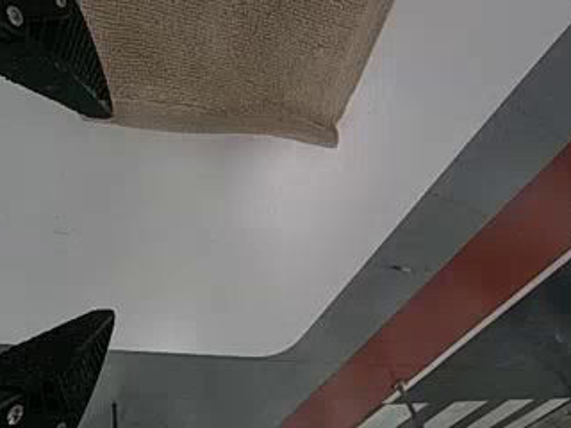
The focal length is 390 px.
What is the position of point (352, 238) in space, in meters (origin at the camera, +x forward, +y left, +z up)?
(0.361, -0.061, -0.022)

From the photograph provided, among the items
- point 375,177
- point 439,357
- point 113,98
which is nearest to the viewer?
point 113,98

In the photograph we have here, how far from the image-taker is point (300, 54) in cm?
22.4

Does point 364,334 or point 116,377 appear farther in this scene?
point 364,334

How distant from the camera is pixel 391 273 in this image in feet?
6.308

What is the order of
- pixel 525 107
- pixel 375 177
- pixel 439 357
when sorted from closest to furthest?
pixel 375 177 → pixel 525 107 → pixel 439 357

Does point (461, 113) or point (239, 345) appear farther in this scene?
point (239, 345)

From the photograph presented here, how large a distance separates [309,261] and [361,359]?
2.322m

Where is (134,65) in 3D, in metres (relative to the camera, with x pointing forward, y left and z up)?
(0.197, 0.079, 0.078)

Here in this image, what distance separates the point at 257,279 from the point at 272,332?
0.317ft

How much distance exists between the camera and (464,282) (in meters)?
2.204

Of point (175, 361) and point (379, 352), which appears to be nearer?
point (175, 361)

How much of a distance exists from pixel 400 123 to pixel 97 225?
9.16 inches

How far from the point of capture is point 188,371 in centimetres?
197.0

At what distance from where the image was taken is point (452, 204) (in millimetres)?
1711

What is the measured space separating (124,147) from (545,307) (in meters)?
3.241

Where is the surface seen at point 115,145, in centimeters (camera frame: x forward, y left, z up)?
(23.4, 10.6, 4.3)

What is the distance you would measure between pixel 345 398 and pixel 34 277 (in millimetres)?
2920

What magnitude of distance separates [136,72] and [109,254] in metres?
0.149

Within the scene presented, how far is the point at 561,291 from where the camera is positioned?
105.52 inches

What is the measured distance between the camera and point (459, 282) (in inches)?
86.20

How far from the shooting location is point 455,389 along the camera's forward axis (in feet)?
11.093

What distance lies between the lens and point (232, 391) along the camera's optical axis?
224.9 centimetres
